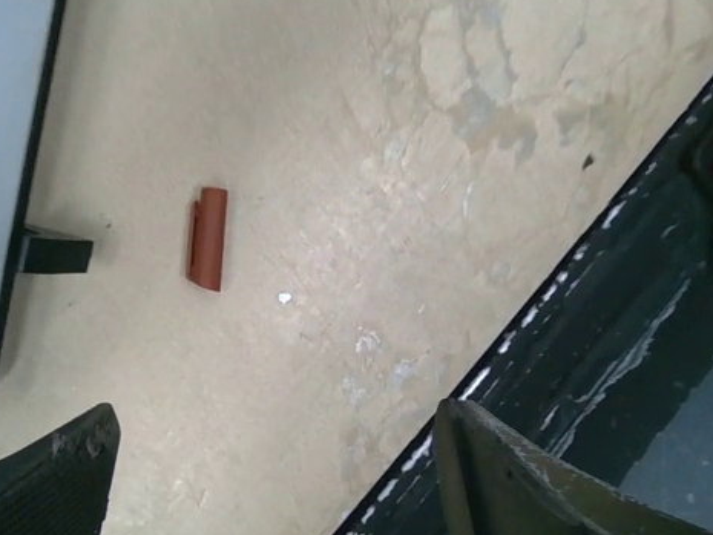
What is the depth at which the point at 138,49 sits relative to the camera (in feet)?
0.845

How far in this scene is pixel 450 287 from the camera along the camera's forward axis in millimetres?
319

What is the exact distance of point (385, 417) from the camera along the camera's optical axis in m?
0.314

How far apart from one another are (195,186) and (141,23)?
0.065 m

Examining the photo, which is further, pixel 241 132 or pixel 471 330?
pixel 471 330

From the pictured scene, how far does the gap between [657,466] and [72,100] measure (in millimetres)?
347

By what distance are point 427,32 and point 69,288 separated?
0.620 feet

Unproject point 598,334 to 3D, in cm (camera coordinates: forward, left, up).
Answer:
(34.8, -12.5, -3.6)

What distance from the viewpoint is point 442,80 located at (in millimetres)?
305

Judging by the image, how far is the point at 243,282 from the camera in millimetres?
282

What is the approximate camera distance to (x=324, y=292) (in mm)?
296

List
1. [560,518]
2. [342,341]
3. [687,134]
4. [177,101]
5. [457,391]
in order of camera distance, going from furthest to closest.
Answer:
1. [687,134]
2. [457,391]
3. [342,341]
4. [177,101]
5. [560,518]

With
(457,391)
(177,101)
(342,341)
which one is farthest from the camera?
(457,391)

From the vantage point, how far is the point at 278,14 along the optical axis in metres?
0.276

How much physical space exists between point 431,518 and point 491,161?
177 millimetres

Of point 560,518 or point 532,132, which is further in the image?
point 532,132

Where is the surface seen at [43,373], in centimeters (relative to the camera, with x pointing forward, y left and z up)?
(25.7, 12.6, -4.3)

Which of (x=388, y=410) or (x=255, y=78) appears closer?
(x=255, y=78)

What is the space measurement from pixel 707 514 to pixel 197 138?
1.165ft

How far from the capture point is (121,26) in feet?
0.835

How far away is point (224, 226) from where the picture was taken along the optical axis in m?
0.272

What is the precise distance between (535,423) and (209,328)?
0.176 meters

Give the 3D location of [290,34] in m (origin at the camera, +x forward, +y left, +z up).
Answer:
(0.278, 0.028, 0.097)
